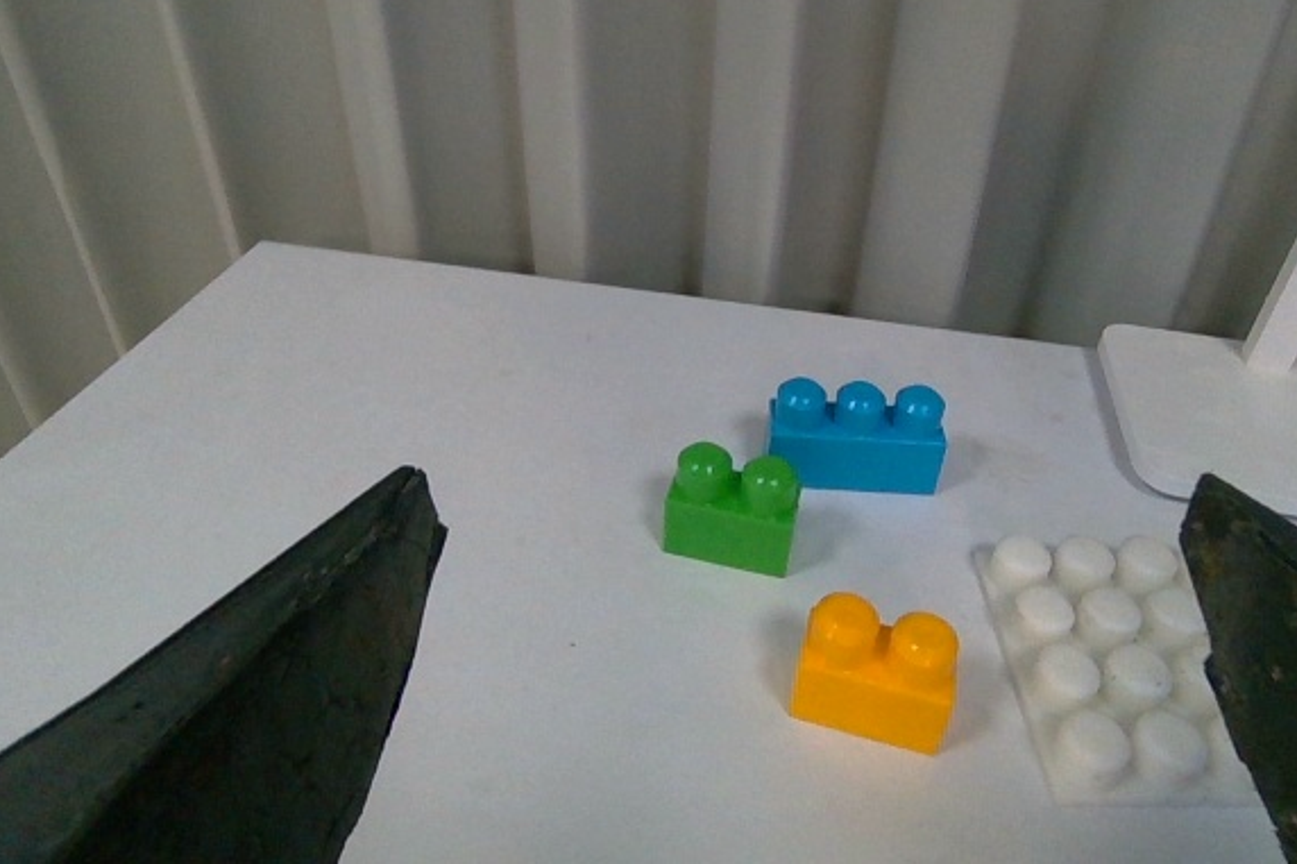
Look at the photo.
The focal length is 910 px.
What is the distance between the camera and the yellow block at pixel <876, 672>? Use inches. Maybe 14.3in.
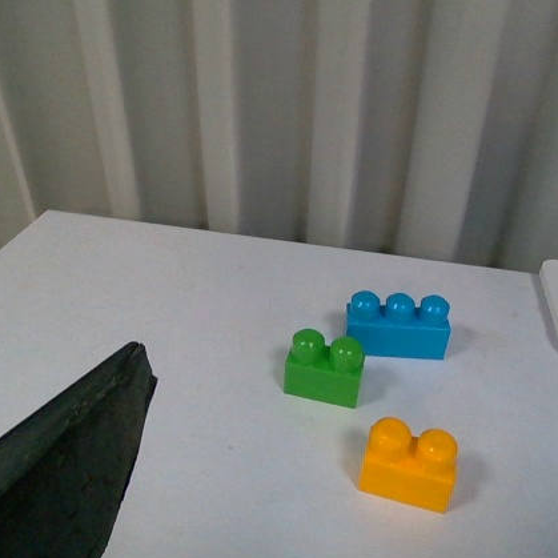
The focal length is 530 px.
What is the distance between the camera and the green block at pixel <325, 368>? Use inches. Maybe 17.2in.
